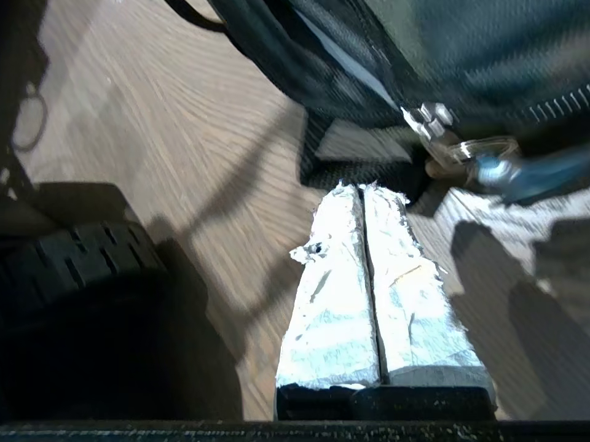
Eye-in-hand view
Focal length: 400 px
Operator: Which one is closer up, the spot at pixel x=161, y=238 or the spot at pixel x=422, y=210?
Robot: the spot at pixel x=422, y=210
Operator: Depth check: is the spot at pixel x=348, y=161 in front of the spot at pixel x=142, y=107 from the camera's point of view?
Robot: yes
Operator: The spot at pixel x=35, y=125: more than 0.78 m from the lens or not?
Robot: no
